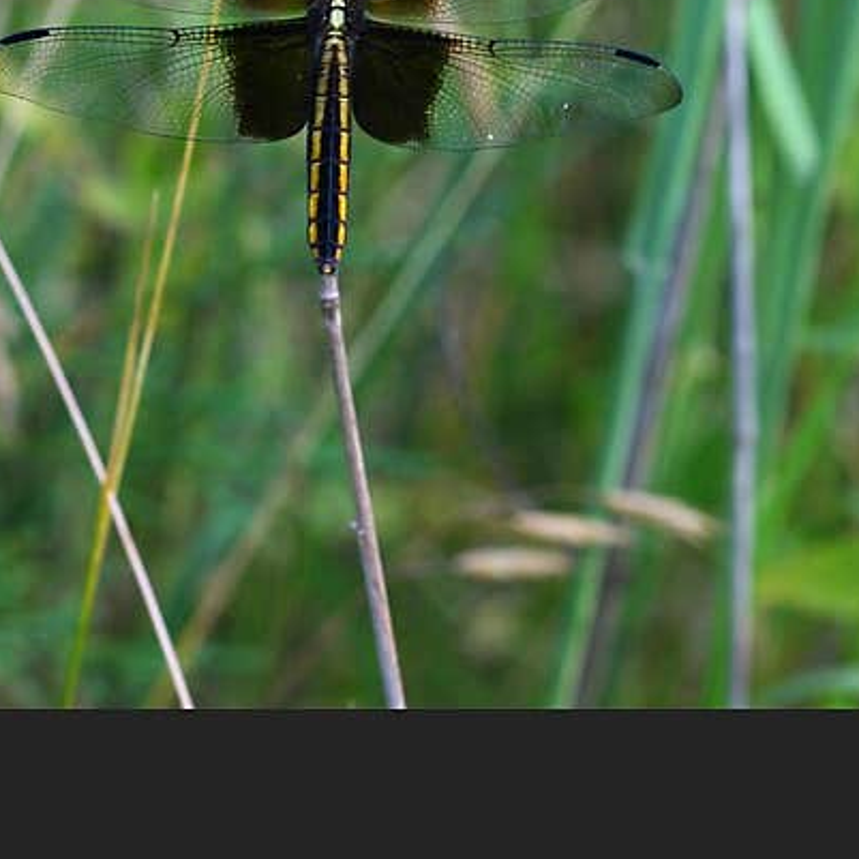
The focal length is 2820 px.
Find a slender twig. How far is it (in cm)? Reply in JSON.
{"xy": [341, 350], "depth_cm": 26.1}
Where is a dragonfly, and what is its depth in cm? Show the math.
Position in the image: (335, 33)
Edges: (1, 39), (669, 71)
Span in pixels = sqrt((669 - 1)**2 + (71 - 39)**2) = 669 px
Real span ~ 8.0 cm
Depth = focal length * real span / span in pixels = 2820 * 8.0 / 669 = 33.7 cm
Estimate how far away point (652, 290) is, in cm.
35.5
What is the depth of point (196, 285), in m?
0.466
